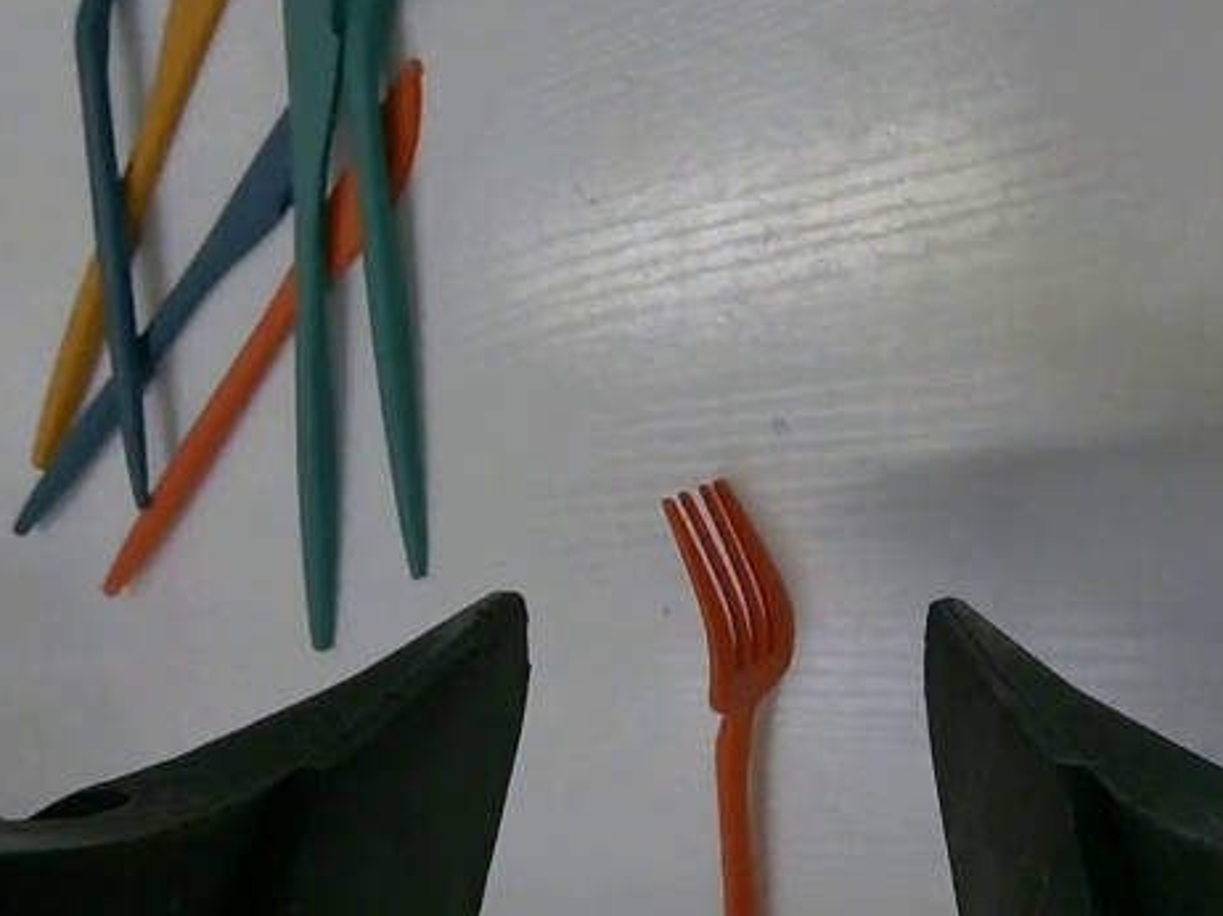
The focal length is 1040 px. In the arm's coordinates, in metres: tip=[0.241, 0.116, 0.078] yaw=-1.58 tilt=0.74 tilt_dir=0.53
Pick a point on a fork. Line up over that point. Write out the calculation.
Fork: at (737, 867)
Going straight down, the gripper lands at: (871, 511)
Gap right in the image ≈ -0.028 m
Gap up in the image ≈ -0.087 m
Image right, in the arm's axes = (cos(yaw), sin(yaw)) = (cos(-1.58), sin(-1.58)) = (-0.009, -1.000)
Image up, in the arm's axes = (-sin(yaw), cos(yaw)) = (1.000, -0.009)
Move = gap right * image right + gap up * image up = -0.028 * (-0.009, -1.000) + (-0.087) * (1.000, -0.009) = (-0.087, 0.029) m
Target = tip + move = (0.241, 0.116) + (-0.087, 0.029) = (0.154, 0.145) m
Length of the move = sqrt((-0.087)^2 + 0.029^2) = 0.092 m
Lined up to begin with (within 0.02 m)? 0.092 >= 0.02, so no
